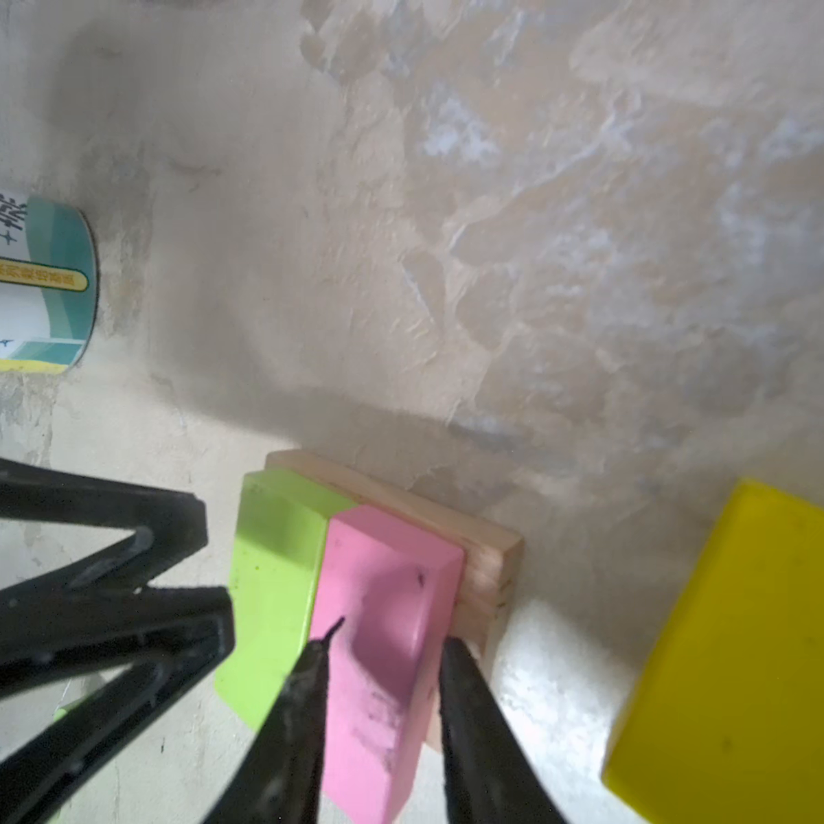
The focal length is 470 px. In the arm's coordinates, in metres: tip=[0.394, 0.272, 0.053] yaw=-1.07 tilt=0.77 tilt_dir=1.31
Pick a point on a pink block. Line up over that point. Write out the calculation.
Pink block: pixel (389, 576)
Going straight down, the gripper lands at: (389, 664)
Gap right in the picture: about 0.001 m
Gap up in the picture: about 0.018 m
Picture right, in the arm's axes = (cos(yaw), sin(yaw)) = (cos(-1.07), sin(-1.07)) = (0.480, -0.877)
Picture up, in the arm's axes = (-sin(yaw), cos(yaw)) = (0.877, 0.480)
Move = gap right * picture right + gap up * picture up = 0.001 * (0.480, -0.877) + 0.018 * (0.877, 0.480) = (0.016, 0.008) m
Goal = tip + move = (0.394, 0.272) + (0.016, 0.008) = (0.410, 0.280) m
Distance to move = sqrt(0.016^2 + 0.008^2) = 0.018 m
Lined up before moving (within 0.02 m)? 0.018 < 0.02, so yes
